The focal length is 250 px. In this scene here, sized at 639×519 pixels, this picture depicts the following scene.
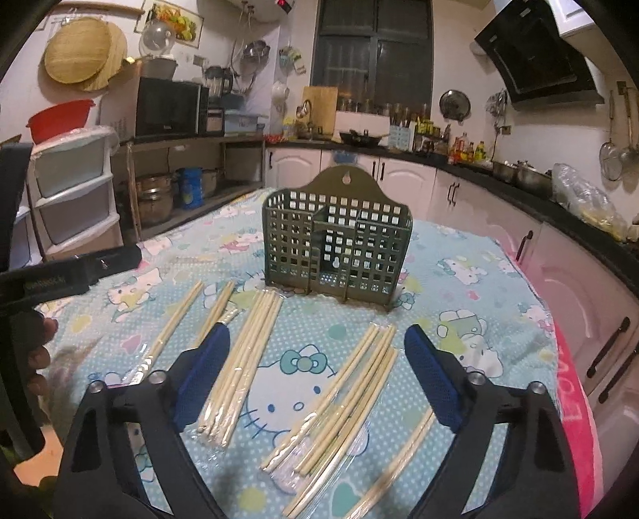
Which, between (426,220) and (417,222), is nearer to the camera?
(417,222)

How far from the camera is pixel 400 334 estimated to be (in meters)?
0.260

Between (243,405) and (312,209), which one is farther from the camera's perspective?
(312,209)

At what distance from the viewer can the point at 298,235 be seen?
29.3 cm

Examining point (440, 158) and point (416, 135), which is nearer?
point (440, 158)

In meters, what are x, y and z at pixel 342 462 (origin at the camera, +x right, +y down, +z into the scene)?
(0.018, 0.146, 0.134)

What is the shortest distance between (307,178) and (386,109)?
1.051 m

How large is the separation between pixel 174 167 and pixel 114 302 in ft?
4.497

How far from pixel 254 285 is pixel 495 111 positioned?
87.98 inches

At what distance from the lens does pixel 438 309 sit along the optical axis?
0.979ft

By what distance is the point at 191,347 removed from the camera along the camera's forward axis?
218mm

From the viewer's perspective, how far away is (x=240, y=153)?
5.595 ft

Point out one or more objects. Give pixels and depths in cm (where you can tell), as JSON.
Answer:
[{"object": "cartoon-print tabletop", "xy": [459, 255], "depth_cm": 47.1}, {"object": "green holder", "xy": [338, 243]}]

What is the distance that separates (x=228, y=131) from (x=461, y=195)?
4.466ft

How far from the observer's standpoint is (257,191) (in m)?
0.759

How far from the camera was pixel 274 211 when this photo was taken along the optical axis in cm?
28.8

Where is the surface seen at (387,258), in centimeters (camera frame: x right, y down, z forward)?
(8.0, -0.5, 27.6)

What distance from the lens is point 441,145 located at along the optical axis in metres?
1.716
